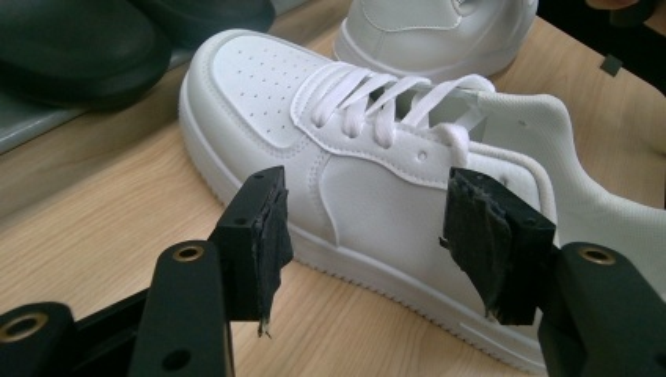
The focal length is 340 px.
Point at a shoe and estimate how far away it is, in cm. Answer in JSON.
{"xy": [363, 131], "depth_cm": 14.9}
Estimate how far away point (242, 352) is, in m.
0.160
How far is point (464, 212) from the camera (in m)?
0.095
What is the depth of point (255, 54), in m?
0.183
